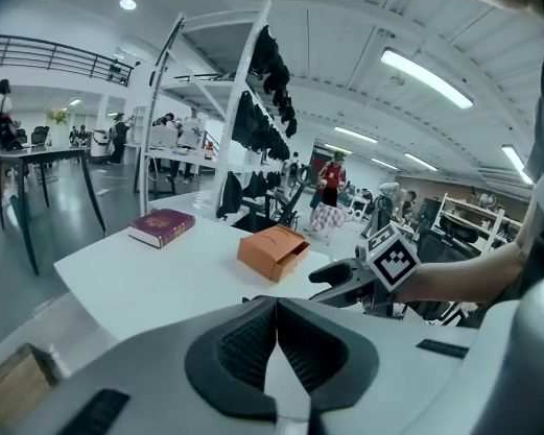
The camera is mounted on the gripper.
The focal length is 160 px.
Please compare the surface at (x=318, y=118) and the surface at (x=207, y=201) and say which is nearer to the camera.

Between the surface at (x=318, y=118) and the surface at (x=207, y=201), the one that comes first in depth is the surface at (x=207, y=201).

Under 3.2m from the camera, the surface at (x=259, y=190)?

Yes

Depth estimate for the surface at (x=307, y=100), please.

In this image, the depth of the surface at (x=307, y=100) is roughly 3.21m.

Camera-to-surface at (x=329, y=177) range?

The depth of the surface at (x=329, y=177) is 2.64m.

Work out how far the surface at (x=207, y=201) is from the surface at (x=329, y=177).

Straight-line distance, the surface at (x=207, y=201) to the surface at (x=329, y=177): 2.14m.

